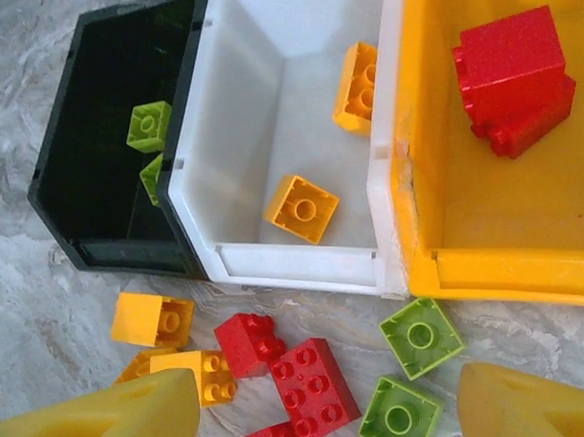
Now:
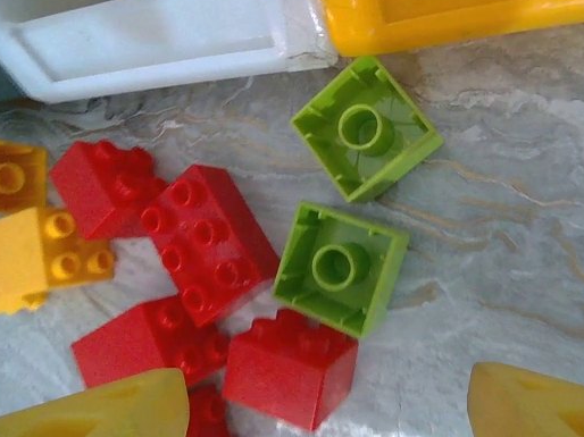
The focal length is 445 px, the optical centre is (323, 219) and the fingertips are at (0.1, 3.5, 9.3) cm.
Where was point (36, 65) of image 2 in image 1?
[223, 266]
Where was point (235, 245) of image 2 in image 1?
[334, 395]
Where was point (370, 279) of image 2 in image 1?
[420, 430]
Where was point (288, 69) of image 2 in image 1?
[380, 296]
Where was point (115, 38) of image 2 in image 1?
[278, 262]
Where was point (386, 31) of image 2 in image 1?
[441, 292]
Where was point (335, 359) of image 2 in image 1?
out of view
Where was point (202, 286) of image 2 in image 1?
[311, 420]
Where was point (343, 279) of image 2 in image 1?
[404, 428]
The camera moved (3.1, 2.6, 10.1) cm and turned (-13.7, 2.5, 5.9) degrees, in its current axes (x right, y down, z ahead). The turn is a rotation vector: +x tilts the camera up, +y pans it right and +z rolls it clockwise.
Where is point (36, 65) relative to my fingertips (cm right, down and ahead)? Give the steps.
Same point in image 1: (223, 266)
Lens distortion: small
Without the rotation = (223, 266) rotated by (13.7, -2.5, -5.9) degrees = (202, 170)
Parallax in x = 202 - 36 = 166 px
Pixels from centre = 202 - 323 = -121 px
Depth = (focal length * move right - pixels from centre * move ahead) / parallax = (445 * 3.1 - (-121) * 10.1) / 166 = (1379.5 - (-1222.1)) / 166 = 2601.6 / 166 = 15.7 cm
Right of the camera = (x - centre x) * depth / focal length = (36 - 323) * 15.7 / 445 = -10.1 cm
Down from the camera = (y - centre y) * depth / focal length = (65 - 219) * 15.7 / 445 = -5.4 cm
Offset = (right, down, depth) - fingertips = (-10.1, -5.4, 15.7) - (0.1, 3.5, 9.3) = (-10.2, -8.9, 6.4) cm
Between the fingers? no
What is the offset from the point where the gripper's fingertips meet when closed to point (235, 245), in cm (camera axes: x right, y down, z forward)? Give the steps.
Same point in image 1: (334, 395)
Lens distortion: small
Without the rotation = (334, 395) rotated by (13.7, -2.5, -5.9) degrees = (326, 280)
Parallax in x = 326 - 235 = 91 px
Pixels from centre = 326 - 323 = 3 px
Depth = (focal length * move right - pixels from centre * move ahead) / parallax = (445 * 3.1 - 3 * 10.1) / 91 = (1379.5 - 30.3) / 91 = 1349.2 / 91 = 14.8 cm
Right of the camera = (x - centre x) * depth / focal length = (235 - 323) * 14.8 / 445 = -2.9 cm
Down from the camera = (y - centre y) * depth / focal length = (245 - 219) * 14.8 / 445 = 0.9 cm
Offset = (right, down, depth) - fingertips = (-2.9, 0.9, 14.8) - (0.1, 3.5, 9.3) = (-3.0, -2.6, 5.5) cm
Between the fingers? no
